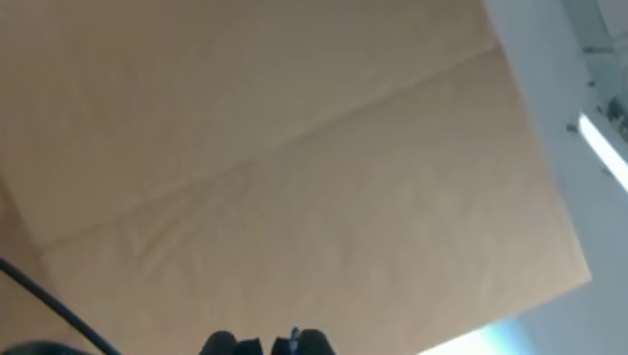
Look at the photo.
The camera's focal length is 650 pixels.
Question: Less than 50 cm from the camera: is that where the spot at pixel (248, 114) is?
Answer: Nope

Question: Pick the nearer of the spot at pixel (535, 342) and the spot at pixel (438, 151).
Answer: The spot at pixel (438, 151)

Question: If you stretched a string from the spot at pixel (615, 350) straight to the spot at pixel (399, 129), how long would it be? Use cm.
Answer: 326 cm

Question: How far is the spot at pixel (615, 350) from where the picture was taken? Use cm.
Answer: 369 cm

Question: Say whether the spot at pixel (615, 14) sits closer to the lens than the spot at pixel (607, 201) does.
Answer: Yep

